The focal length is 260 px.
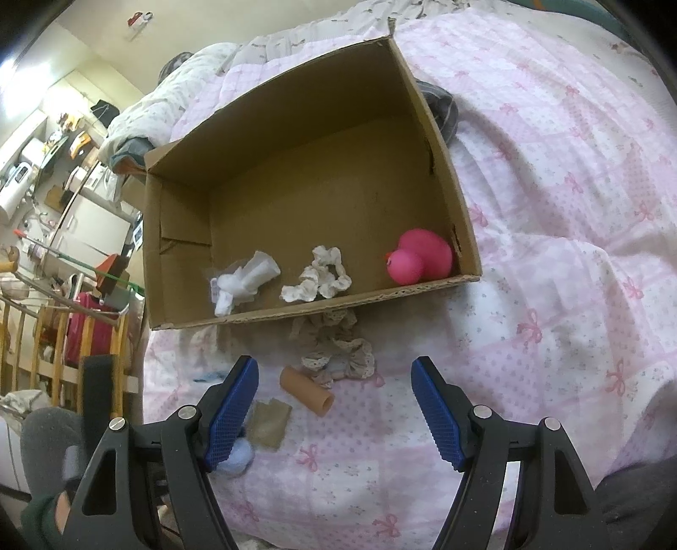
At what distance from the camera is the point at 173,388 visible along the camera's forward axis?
0.282m

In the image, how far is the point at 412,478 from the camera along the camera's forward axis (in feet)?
0.482

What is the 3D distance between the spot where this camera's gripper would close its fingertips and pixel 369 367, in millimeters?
73

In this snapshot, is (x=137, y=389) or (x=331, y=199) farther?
(x=137, y=389)

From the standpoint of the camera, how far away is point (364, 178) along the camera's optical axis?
23.0 cm

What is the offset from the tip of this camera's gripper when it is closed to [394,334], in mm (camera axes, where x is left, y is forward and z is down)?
(-43, 62, -5)

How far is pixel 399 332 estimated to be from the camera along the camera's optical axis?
190 mm

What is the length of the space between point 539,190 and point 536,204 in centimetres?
1.5

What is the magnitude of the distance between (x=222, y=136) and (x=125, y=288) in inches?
68.86

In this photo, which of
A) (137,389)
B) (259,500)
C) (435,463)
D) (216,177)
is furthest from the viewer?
(137,389)

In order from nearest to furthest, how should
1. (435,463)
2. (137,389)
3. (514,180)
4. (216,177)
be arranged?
1. (435,463)
2. (514,180)
3. (216,177)
4. (137,389)

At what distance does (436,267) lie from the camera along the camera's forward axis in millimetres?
179

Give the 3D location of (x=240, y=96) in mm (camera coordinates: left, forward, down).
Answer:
(80, 160, -163)

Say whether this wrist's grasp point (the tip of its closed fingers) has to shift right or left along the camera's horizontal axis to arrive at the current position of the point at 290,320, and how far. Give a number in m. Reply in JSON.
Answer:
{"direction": "left", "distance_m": 0.044}

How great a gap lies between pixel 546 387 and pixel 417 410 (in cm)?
9.9

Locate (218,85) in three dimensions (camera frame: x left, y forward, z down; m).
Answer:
(0.373, 0.562, -0.655)

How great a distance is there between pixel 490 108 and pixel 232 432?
0.383m

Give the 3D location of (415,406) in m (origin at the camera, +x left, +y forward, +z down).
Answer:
(-0.057, 0.171, 0.083)

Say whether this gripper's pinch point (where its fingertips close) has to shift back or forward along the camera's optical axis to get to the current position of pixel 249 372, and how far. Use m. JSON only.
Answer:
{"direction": "back", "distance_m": 0.027}

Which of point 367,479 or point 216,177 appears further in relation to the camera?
point 216,177

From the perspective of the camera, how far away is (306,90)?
169 millimetres

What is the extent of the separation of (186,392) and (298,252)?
0.221 metres

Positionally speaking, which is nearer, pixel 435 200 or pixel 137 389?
pixel 435 200

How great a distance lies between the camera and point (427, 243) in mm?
179

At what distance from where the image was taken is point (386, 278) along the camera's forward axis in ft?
0.715

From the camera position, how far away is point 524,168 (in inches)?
7.30

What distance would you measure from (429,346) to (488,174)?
18.6cm
